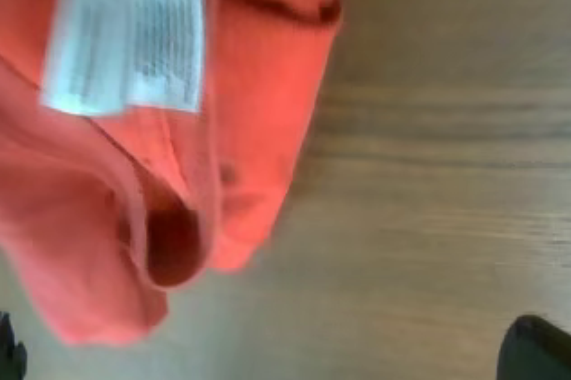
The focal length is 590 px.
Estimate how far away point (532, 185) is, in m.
0.18
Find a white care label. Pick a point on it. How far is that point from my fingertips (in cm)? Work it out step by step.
Where the fingertips would meet: at (257, 343), depth ≈ 9.5 cm
White care label: at (125, 47), depth ≈ 14.0 cm
Ahead = object depth − fingertip depth = 14.0 − 9.5 = 4.5 cm
Right of the fingertips ≈ -3.2 cm
Down from the fingertips ≈ -5.4 cm
Distance = √(ahead² + right² + down²) = √(4.5² + (-3.2)² + (-5.4)²) = 7.7 cm
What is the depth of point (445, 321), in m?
0.22
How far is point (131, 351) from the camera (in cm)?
30.9
